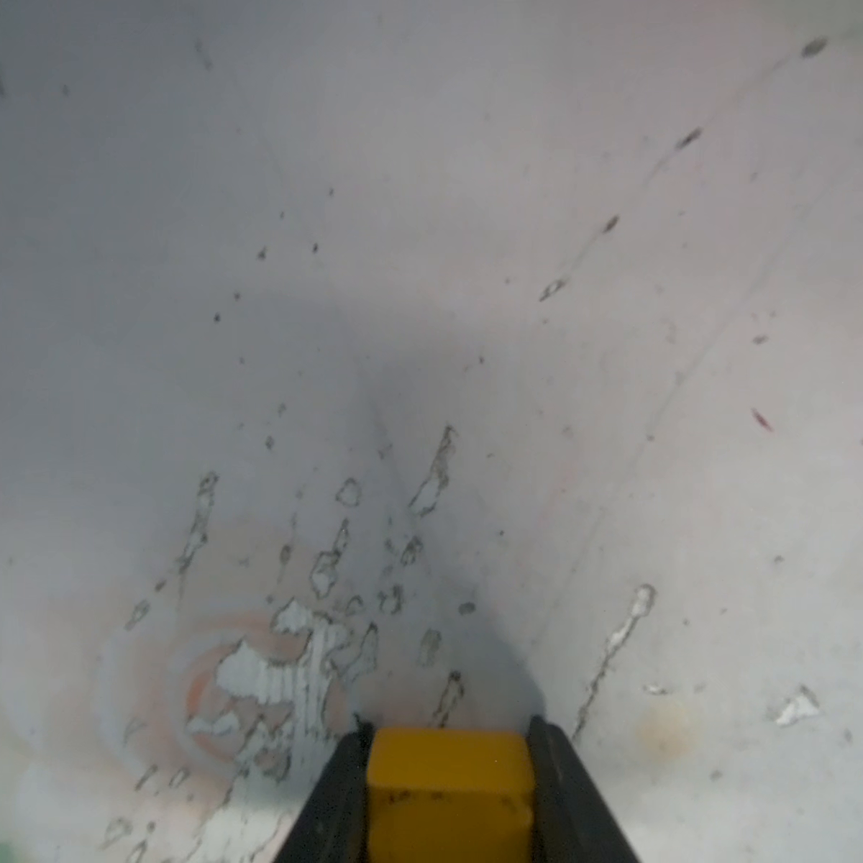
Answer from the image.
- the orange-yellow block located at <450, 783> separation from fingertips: 1.7 cm
